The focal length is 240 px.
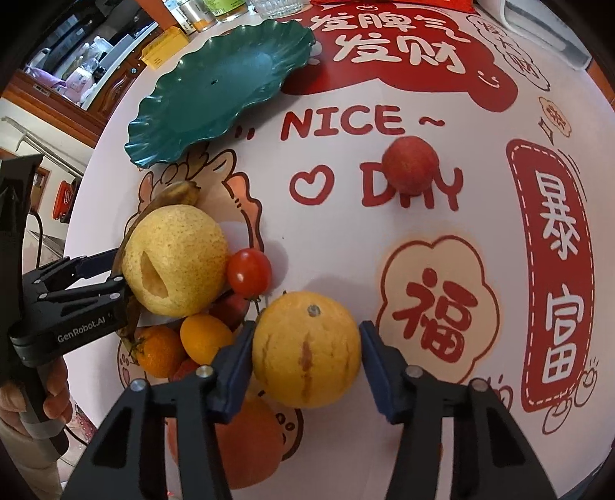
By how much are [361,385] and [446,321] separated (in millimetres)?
62

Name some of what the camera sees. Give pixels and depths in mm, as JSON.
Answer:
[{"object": "cherry tomato", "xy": [249, 271], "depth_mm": 124}, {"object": "round yellow melon", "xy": [308, 348], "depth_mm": 88}]

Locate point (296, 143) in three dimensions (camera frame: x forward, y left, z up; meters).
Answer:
(0.156, 0.008, 0.089)

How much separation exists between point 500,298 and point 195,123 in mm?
290

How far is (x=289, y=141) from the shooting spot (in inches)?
6.21

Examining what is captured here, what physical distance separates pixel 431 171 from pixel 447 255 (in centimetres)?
4.9

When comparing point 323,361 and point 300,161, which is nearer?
point 323,361

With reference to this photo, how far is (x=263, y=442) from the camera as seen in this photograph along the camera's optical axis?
0.092 m

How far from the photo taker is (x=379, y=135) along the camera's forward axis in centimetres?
14.1

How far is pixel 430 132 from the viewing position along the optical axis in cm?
13.3

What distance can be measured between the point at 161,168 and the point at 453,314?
0.281 meters

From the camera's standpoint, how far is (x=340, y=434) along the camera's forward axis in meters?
0.119

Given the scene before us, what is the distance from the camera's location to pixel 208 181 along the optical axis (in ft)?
0.562

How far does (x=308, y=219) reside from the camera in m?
0.144

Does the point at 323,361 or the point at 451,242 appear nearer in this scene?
the point at 323,361

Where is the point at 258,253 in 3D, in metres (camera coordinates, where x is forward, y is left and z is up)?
(0.130, 0.028, 0.006)

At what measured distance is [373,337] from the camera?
0.321ft

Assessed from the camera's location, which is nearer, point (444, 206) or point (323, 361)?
point (323, 361)
